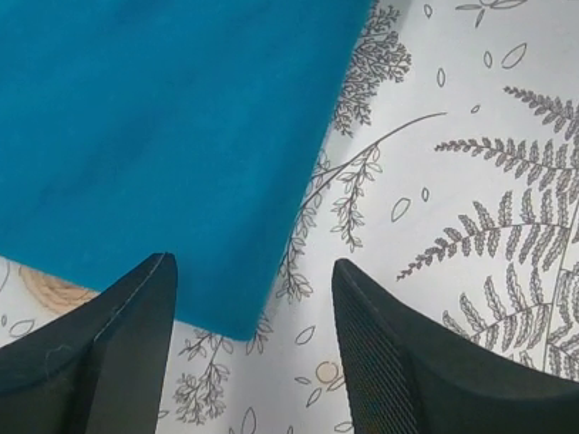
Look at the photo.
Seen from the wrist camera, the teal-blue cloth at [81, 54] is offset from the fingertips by 5.4 cm to the left.
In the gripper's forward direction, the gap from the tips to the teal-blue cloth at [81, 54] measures 6.7 cm.
